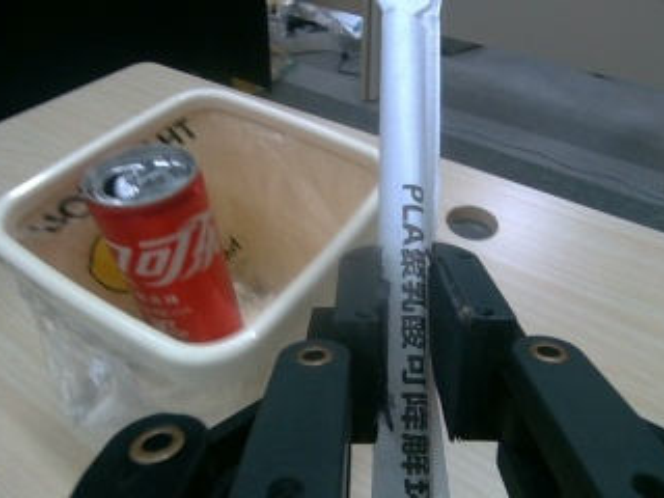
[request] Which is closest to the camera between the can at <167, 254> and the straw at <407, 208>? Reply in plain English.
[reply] Between the straw at <407, 208> and the can at <167, 254>, the nearer to the camera turns out to be the straw.
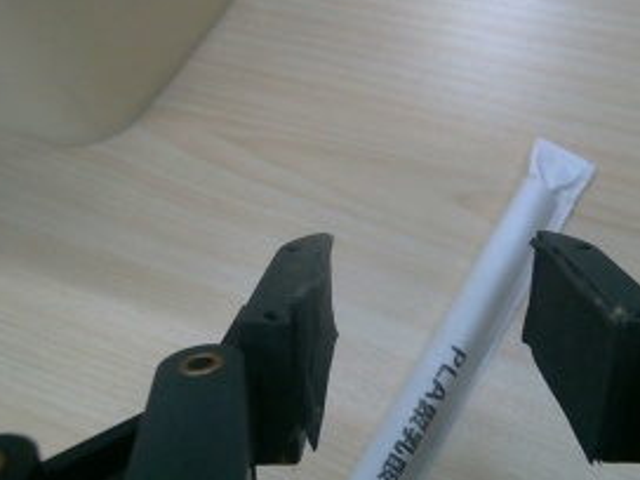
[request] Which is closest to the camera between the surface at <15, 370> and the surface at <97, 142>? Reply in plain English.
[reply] Between the surface at <97, 142> and the surface at <15, 370>, the nearer to the camera turns out to be the surface at <15, 370>.
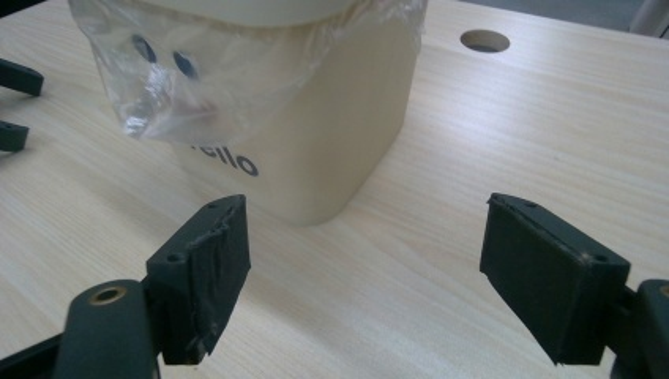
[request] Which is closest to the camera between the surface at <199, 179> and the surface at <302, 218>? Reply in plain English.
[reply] Between the surface at <302, 218> and the surface at <199, 179>, the nearer to the camera turns out to be the surface at <302, 218>.
